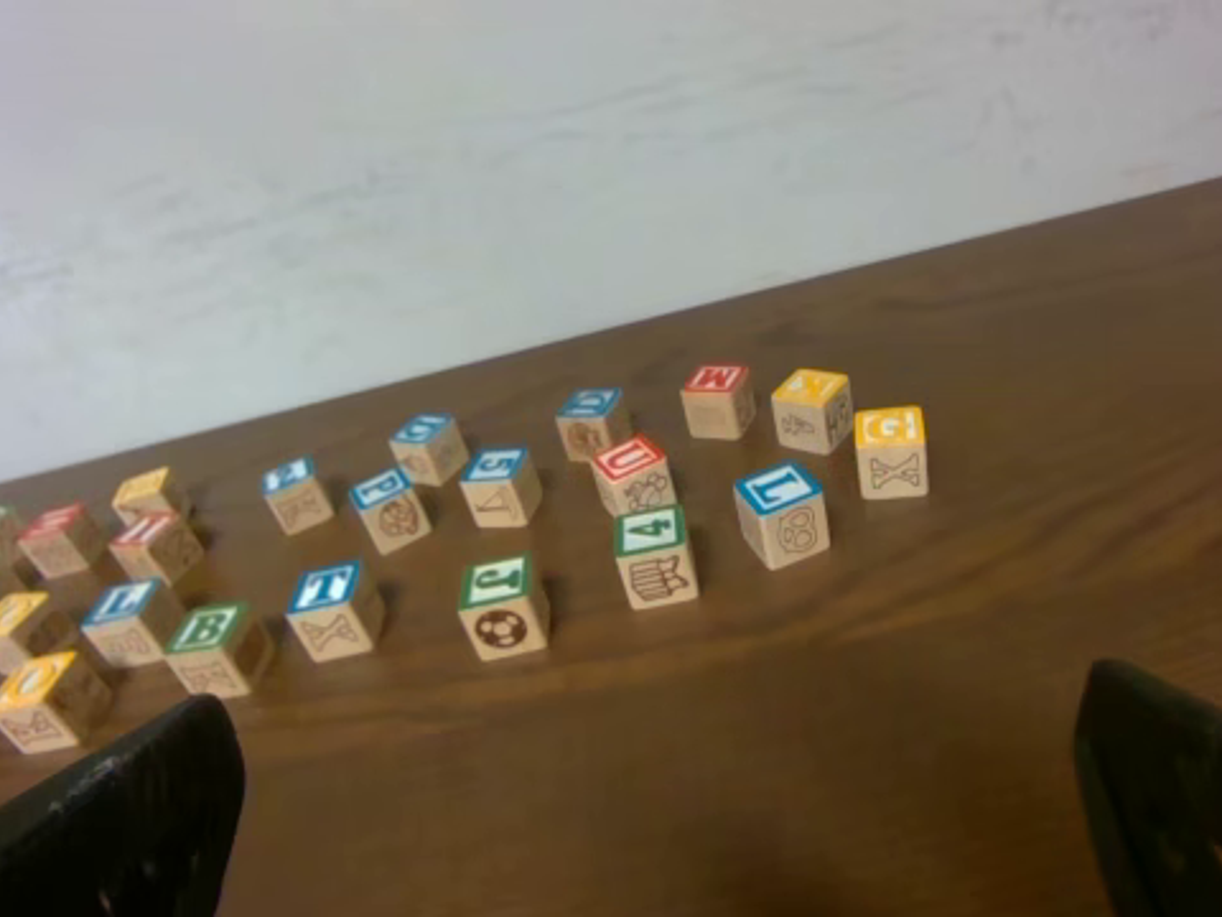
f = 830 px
Operator: To push the block @ (777, 495) away from the cube @ (505, 602), which side of the block @ (777, 495) does my hand go on, right or left, from the camera's view?
Robot: left
Operator: Measuring how far the block @ (777, 495) is from the cube @ (505, 602), with the tape's end hooked on the block @ (777, 495), which way does the tape run across the photo: left or right?
Robot: left
